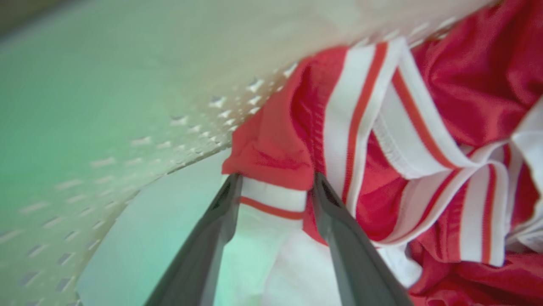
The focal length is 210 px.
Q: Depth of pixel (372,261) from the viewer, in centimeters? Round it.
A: 6 cm
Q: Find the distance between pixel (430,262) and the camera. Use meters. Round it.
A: 0.12 m
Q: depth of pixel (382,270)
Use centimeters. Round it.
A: 6 cm
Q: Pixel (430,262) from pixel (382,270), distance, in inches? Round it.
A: 3 in
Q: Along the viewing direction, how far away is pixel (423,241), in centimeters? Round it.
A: 11 cm
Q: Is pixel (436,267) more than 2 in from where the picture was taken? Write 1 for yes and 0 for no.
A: 1
